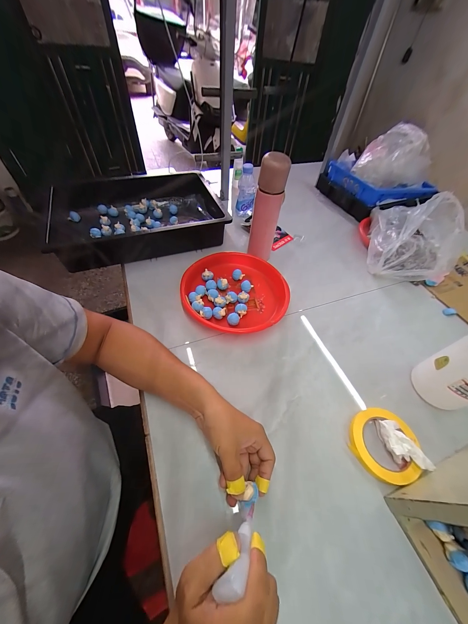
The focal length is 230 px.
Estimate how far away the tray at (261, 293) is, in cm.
55.9
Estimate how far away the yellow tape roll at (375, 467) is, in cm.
38.2
